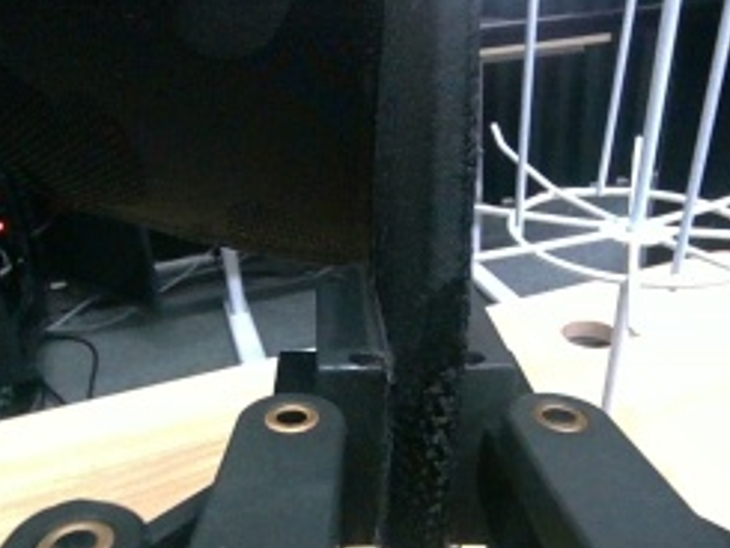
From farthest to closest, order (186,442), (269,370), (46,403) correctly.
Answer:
1. (46,403)
2. (269,370)
3. (186,442)

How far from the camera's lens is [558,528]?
62 millimetres

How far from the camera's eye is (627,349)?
565 mm

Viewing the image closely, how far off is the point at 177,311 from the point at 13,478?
1539 millimetres

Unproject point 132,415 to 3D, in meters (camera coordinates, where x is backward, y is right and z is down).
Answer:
(-0.513, -0.190, 0.115)

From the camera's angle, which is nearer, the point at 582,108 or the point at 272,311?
the point at 272,311

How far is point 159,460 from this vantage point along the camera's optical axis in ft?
1.51

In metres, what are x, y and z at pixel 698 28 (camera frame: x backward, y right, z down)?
(-1.575, 0.780, -0.576)

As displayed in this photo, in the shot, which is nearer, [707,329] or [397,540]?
[397,540]

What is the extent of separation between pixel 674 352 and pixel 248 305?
1.51 metres

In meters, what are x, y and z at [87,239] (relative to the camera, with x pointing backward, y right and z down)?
(-1.903, -0.835, -0.103)

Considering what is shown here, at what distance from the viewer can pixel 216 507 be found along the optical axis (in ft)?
0.20

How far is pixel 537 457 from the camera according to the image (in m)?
0.07

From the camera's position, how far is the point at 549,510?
6.4 cm

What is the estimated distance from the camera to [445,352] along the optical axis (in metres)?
0.07

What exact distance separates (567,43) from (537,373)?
1.06 metres

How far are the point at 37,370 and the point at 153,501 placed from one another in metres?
1.27

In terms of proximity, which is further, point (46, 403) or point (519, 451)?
point (46, 403)

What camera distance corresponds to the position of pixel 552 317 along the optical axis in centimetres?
62.4

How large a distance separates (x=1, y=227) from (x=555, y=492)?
6.011ft

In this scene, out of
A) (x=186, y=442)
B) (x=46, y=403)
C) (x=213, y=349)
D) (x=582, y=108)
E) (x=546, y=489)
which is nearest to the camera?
(x=546, y=489)

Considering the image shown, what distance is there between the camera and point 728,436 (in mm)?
461

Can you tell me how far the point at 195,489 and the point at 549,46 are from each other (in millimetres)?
1251
